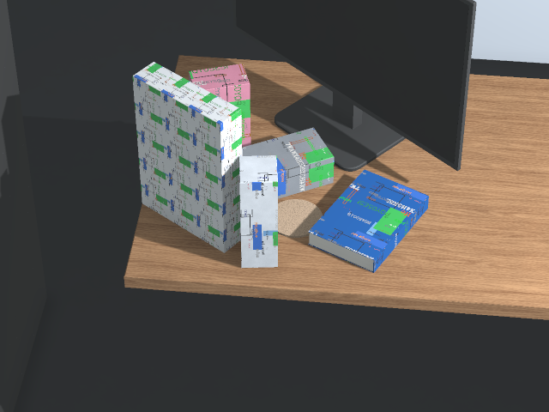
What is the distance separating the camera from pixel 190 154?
2.84 metres

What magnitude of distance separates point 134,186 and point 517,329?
103.9cm

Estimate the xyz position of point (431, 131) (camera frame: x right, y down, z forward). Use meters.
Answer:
(0.282, -0.133, 2.970)

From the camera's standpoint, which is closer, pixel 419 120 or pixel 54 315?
pixel 419 120

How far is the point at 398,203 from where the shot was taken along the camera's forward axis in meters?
2.98

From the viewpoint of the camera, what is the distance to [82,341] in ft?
12.46

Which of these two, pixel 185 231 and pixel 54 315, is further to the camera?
pixel 54 315

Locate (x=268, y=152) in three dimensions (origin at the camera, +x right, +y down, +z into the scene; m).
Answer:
(-0.010, -0.098, 3.036)

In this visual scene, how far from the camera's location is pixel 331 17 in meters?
3.03

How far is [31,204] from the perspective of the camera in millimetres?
3670

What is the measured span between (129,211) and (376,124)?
1.11m

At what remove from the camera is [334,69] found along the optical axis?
3.10 meters

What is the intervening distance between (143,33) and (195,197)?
183.4cm

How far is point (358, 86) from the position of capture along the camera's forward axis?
10.071 feet

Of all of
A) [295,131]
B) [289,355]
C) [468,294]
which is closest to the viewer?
[468,294]

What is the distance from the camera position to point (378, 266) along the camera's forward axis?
114.38 inches

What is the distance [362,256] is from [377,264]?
3.0cm
